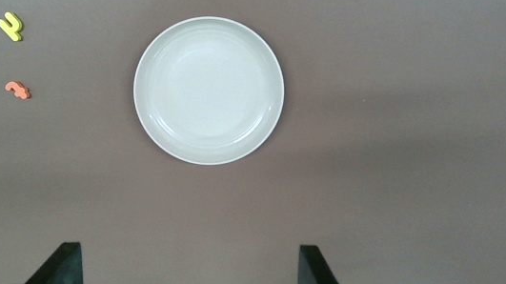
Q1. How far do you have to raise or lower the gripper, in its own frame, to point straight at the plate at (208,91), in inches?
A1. Shift 2.3 inches up.

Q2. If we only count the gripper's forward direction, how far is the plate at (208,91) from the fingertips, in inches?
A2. 13.8 inches ahead.

